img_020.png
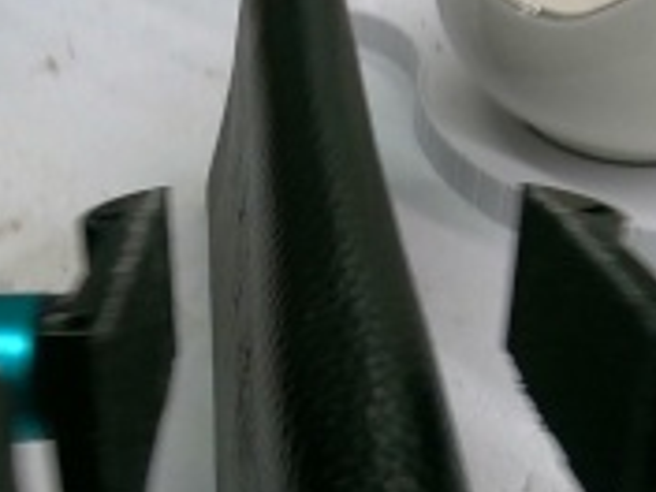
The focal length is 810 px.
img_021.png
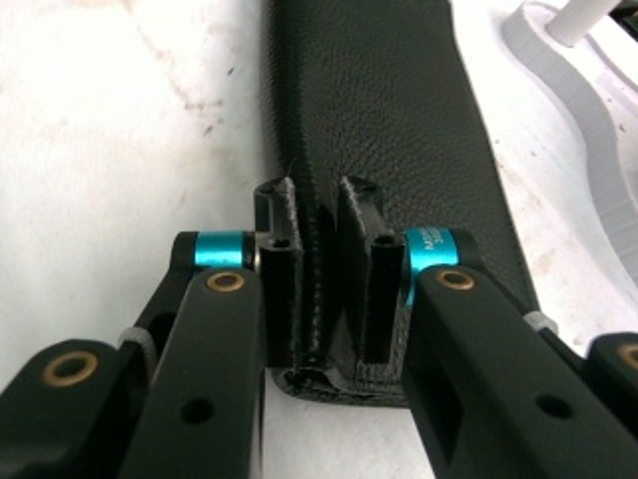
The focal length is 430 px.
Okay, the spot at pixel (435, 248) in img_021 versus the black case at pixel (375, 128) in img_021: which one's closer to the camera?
spot at pixel (435, 248) in img_021
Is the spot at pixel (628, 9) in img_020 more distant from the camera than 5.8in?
yes
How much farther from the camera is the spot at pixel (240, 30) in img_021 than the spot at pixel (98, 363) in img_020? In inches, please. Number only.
3.8
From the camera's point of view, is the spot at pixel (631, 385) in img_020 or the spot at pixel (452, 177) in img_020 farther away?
spot at pixel (452, 177) in img_020
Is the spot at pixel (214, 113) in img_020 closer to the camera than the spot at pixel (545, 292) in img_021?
no
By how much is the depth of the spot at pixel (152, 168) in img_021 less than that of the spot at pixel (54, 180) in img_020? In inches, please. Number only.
6.4
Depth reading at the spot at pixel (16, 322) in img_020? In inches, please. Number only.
3.3
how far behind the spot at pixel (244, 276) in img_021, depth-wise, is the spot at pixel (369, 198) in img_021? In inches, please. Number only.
1.0
